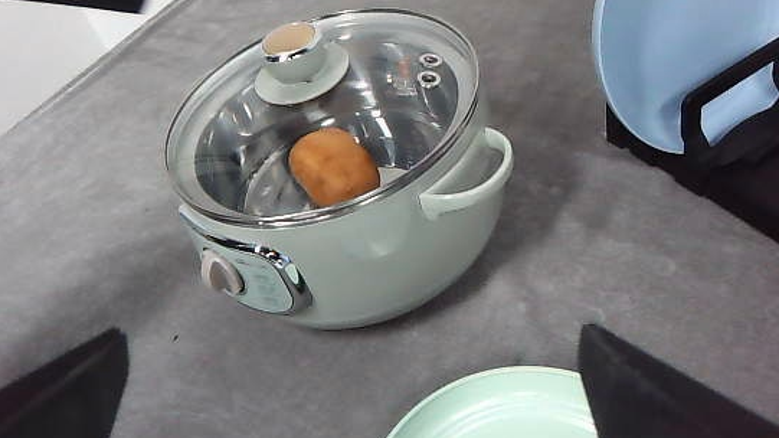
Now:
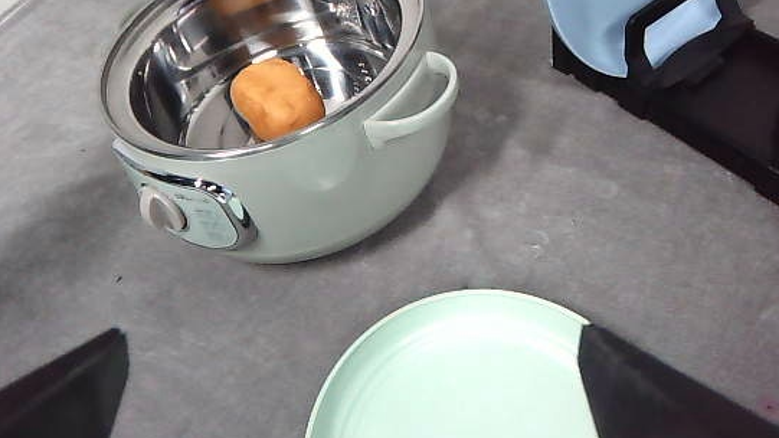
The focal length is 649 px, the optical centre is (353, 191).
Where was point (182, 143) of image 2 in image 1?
[240, 208]
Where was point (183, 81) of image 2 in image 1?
[243, 146]
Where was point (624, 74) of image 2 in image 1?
[680, 150]
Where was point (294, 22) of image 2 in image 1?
[352, 92]
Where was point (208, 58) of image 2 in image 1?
[268, 125]
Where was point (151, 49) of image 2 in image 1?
[217, 115]
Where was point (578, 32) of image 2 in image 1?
[632, 108]
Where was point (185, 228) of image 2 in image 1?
[242, 291]
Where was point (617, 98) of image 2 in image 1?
[674, 174]
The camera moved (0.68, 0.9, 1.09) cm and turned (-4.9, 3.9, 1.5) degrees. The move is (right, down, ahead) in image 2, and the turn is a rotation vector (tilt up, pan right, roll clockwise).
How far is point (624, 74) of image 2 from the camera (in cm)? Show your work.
Match in image 1: (680, 150)
Lens distortion: small
Without the rotation = (680, 150) rotated by (4.9, -3.9, -1.5) degrees = (627, 88)
Shift in y = 88 - 74 = 14 px
Pixels from centre = 88 - 191 = -103 px
Depth = (focal length * move down - pixels from centre * move ahead) / shift = (649 * 0.9 - (-103) * 1.09) / 14 = (584.1 - (-112.27)) / 14 = 696.37 / 14 = 49.7 cm
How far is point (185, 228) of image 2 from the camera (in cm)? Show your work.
Match in image 1: (242, 291)
Lens distortion: small
Without the rotation = (242, 291) rotated by (4.9, -3.9, -1.5) degrees = (199, 239)
Shift in x = 199 - 185 = 14 px
Pixels from centre = 199 - 353 = -154 px
Depth = (focal length * move right - pixels from centre * move ahead) / shift = (649 * 0.68 - (-154) * 1.09) / 14 = (441.32 - (-167.86)) / 14 = 609.18 / 14 = 43.5 cm
